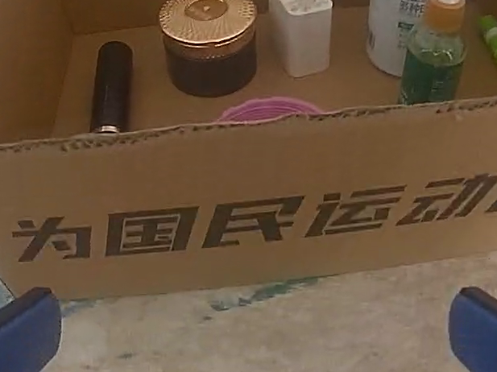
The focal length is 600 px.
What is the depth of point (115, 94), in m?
0.334
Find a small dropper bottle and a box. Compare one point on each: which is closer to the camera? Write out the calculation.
Small dropper bottle: at (435, 48), depth ≈ 29.3 cm
Box: at (184, 201), depth ≈ 21.5 cm
Comparison: 21.5 < 29.3
Answer: box
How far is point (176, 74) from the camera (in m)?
0.355
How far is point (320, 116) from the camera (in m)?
0.188
